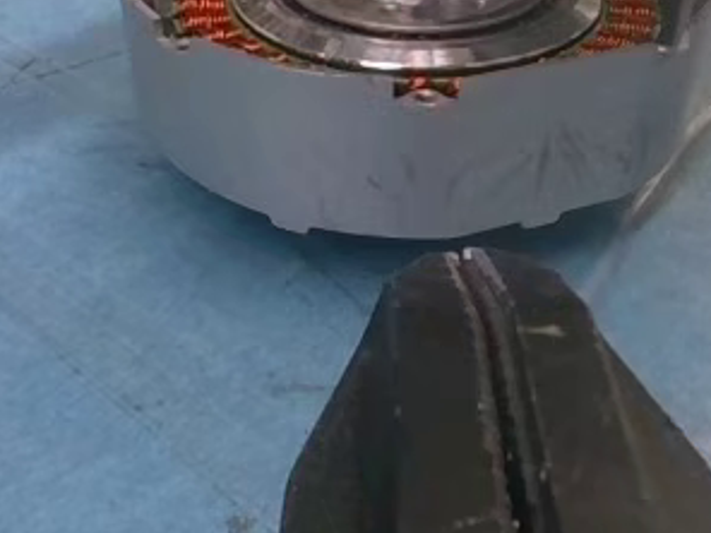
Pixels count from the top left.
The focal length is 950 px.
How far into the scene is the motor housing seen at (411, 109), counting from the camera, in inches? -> Approx. 4.7 in
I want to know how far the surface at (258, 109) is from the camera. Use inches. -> Approx. 4.9 in
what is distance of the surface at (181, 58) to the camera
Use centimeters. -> Approx. 12.7 cm
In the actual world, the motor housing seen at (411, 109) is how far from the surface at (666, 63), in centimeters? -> Approx. 3.8 cm
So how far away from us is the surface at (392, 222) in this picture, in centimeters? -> Approx. 13.0 cm
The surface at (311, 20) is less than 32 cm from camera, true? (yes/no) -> Yes
